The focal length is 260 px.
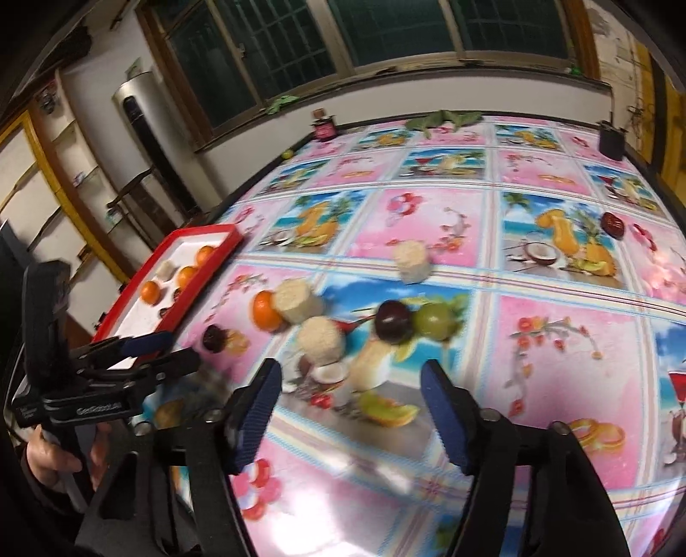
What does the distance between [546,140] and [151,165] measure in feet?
7.147

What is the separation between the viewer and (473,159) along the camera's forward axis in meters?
0.319

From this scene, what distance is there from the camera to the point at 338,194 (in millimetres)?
354

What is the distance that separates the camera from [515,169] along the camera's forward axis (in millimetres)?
274

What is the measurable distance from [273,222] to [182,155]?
1898mm

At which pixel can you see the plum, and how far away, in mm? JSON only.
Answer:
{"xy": [393, 321], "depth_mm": 165}

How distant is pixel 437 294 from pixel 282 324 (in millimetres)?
130

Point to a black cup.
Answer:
(611, 139)

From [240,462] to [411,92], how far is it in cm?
144.5

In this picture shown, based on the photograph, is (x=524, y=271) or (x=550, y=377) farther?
(x=524, y=271)

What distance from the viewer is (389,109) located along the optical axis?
110.8cm

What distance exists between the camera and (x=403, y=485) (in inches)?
4.47

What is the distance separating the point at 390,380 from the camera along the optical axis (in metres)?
0.161

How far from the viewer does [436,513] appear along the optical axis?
9.7cm

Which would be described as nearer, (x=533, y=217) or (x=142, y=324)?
(x=533, y=217)

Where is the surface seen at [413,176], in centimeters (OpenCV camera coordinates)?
(8.5, -16.1, 32.5)

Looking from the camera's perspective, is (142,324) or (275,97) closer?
(142,324)

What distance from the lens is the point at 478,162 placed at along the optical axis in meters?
0.311

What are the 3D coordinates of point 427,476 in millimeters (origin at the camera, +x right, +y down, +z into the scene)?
(41, 98, 114)
